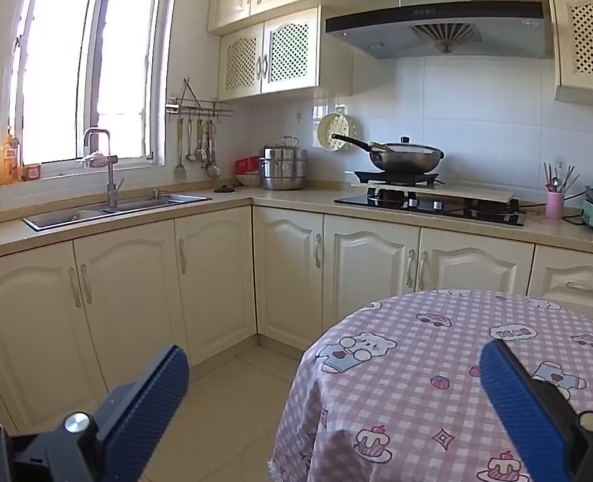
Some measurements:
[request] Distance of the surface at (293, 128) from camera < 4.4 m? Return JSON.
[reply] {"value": true}
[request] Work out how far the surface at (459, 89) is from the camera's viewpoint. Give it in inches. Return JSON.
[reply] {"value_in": 58.9}
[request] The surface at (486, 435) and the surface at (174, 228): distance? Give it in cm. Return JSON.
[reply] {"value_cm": 127.0}
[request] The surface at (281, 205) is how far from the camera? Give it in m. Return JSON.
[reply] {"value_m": 1.564}
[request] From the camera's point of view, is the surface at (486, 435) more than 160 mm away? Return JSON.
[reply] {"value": true}
